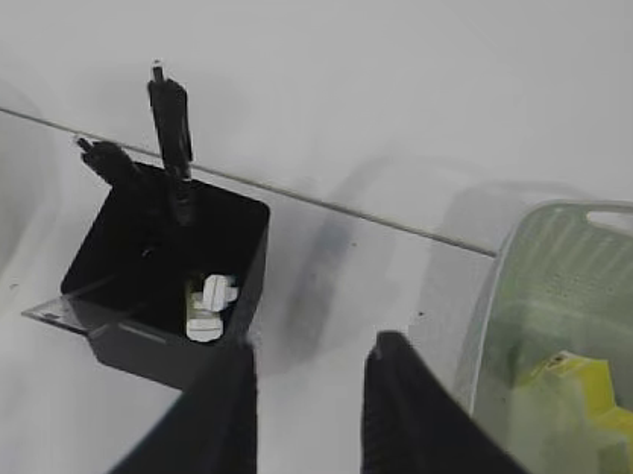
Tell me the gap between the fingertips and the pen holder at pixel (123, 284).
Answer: 251 millimeters
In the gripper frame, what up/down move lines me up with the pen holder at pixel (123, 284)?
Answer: down 111 millimeters
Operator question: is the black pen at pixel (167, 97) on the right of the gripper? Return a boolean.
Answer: false
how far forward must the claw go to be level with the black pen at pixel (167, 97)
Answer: 203 millimeters
